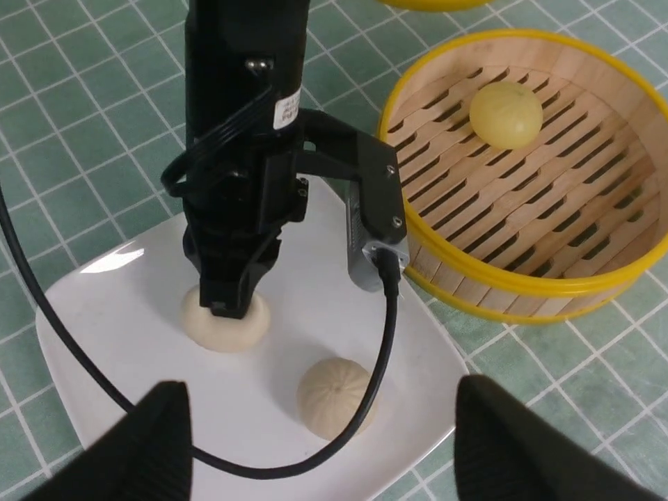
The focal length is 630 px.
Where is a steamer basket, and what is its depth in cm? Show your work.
Pixel: (544, 220)
Edges: (512, 30), (570, 316)
Size in pixels = sqrt((570 - 512)**2 + (316 - 30)**2) = 292 px
Physical size ~ 23.5 cm
Depth = focal length * physical size / size in pixels = 630 * 23.5 / 292 = 50.7 cm
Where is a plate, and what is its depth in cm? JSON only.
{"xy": [117, 296], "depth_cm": 46.7}
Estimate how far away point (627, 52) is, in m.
0.593
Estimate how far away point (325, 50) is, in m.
0.590
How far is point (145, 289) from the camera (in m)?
0.470
